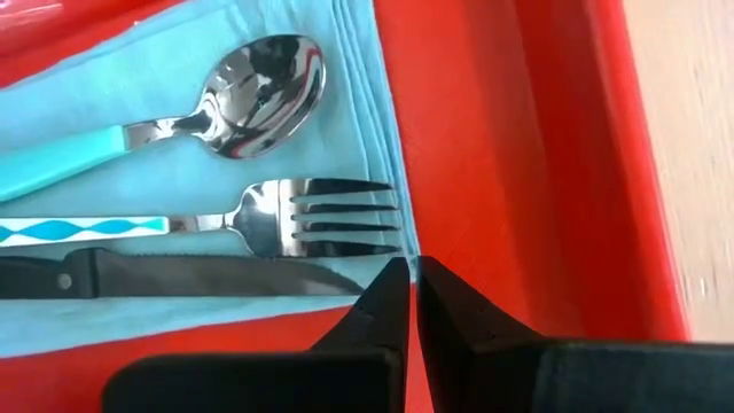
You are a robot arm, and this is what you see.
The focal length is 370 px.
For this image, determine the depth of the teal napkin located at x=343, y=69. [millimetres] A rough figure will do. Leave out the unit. 130
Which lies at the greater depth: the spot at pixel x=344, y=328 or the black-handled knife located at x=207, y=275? black-handled knife located at x=207, y=275
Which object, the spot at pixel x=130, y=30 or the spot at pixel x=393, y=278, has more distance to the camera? spot at pixel x=130, y=30
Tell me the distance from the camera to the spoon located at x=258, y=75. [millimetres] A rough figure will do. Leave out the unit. 132
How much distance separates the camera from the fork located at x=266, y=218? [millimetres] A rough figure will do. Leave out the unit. 138
